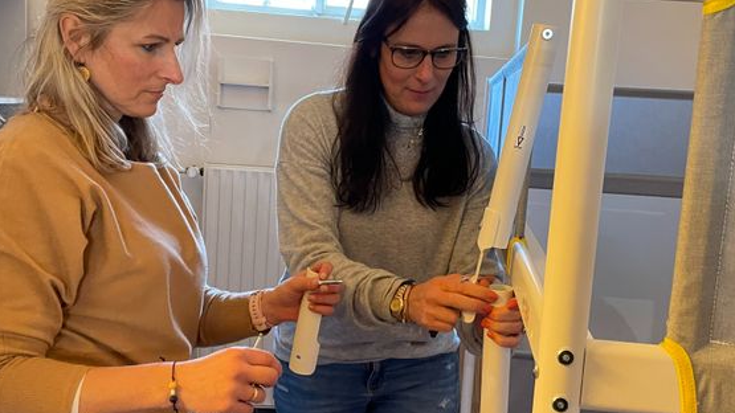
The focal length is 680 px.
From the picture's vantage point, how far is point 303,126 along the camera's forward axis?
1.09 meters

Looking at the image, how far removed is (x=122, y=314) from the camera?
2.65ft

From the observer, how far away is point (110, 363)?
0.82 meters

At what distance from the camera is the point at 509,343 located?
2.84 ft

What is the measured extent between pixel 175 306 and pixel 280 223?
240 millimetres

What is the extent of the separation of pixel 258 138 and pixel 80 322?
5.28 feet

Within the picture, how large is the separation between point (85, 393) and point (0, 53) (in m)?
1.80

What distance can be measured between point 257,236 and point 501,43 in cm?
113

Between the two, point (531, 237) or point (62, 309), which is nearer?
point (62, 309)

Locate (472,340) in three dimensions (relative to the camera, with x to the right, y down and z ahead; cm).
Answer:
(18, 22, 114)

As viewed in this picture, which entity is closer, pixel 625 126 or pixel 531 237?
pixel 531 237

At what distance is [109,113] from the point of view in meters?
0.86

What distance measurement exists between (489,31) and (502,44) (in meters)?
0.07

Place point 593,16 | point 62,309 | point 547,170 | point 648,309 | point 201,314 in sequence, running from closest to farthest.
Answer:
point 593,16 < point 62,309 < point 201,314 < point 547,170 < point 648,309

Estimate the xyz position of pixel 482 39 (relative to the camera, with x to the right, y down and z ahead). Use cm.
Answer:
(43, -62, 248)

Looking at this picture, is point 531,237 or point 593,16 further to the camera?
point 531,237

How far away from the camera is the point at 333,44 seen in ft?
7.95

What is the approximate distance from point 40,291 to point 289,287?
37 centimetres

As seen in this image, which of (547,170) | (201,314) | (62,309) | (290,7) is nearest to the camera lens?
(62,309)

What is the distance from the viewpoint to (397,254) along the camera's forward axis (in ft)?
3.71

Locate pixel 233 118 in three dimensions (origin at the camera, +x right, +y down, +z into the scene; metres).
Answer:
(-0.46, -0.31, 2.34)

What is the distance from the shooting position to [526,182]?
3.71 feet

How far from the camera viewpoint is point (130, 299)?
0.81 meters
